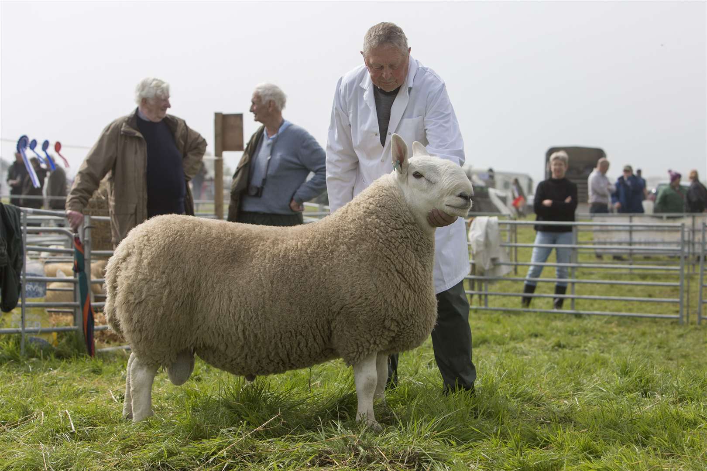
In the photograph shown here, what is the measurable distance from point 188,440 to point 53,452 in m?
0.56

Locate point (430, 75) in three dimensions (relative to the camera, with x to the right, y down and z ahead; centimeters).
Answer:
(43, -90, 368)

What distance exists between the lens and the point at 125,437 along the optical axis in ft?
9.86

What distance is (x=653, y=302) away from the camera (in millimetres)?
8305

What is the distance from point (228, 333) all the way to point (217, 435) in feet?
1.55

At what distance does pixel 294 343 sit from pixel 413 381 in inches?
42.7

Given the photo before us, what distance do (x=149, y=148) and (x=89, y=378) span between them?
1681 millimetres

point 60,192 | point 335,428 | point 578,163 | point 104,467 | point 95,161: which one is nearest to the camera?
point 104,467

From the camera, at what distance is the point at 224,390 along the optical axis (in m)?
3.53

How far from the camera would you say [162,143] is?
16.1 feet

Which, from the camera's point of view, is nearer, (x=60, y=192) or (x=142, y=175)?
(x=142, y=175)

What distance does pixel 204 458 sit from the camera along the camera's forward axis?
2770mm

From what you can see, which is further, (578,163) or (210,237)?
(578,163)

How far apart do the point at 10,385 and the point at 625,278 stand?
9.59 meters

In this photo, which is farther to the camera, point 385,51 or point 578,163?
point 578,163

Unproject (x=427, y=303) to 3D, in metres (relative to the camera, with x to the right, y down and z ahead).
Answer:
(0.36, 0.34, 3.24)

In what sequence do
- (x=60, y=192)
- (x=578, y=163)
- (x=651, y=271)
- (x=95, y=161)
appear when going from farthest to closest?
1. (x=578, y=163)
2. (x=60, y=192)
3. (x=651, y=271)
4. (x=95, y=161)

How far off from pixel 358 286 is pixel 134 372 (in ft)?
4.07

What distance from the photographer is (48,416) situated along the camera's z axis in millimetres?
3277

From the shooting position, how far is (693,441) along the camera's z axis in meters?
3.01

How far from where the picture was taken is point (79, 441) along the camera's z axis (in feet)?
9.80

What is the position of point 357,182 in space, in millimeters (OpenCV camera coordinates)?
(22, -313, 3920)

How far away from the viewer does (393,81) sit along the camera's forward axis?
352 centimetres
